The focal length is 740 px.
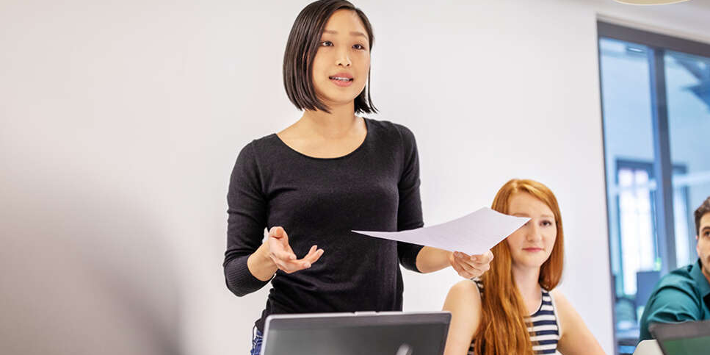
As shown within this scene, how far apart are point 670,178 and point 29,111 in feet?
11.9

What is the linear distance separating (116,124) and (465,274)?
151 cm

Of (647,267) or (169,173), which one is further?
(647,267)

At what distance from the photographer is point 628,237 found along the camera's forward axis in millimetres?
4757

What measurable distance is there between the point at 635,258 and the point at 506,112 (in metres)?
1.58

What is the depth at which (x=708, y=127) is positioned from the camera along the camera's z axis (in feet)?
16.8

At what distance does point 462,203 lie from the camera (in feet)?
11.8

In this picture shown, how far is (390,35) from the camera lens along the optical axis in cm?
349

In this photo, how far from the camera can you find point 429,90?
141 inches

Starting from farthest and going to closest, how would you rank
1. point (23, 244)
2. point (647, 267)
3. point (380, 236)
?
point (647, 267), point (23, 244), point (380, 236)

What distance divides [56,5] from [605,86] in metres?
4.34

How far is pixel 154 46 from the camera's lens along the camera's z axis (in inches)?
113

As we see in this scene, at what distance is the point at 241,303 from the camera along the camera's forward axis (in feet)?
9.63

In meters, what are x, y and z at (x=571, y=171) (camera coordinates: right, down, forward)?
(1.17, -0.03, 4.04)

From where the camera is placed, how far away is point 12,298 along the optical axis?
8.19 feet

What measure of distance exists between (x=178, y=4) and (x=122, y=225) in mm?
898

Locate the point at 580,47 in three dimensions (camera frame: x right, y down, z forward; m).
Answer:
(1.26, -0.73, 4.18)

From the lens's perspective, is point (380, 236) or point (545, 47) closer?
point (380, 236)

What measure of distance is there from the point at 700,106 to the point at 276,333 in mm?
4772

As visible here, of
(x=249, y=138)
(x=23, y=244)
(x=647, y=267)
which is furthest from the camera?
(x=647, y=267)

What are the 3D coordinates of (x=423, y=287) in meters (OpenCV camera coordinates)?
(0.31, 0.50, 3.40)

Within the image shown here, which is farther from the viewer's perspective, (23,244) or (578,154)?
(578,154)

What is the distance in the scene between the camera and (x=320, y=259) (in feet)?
6.37
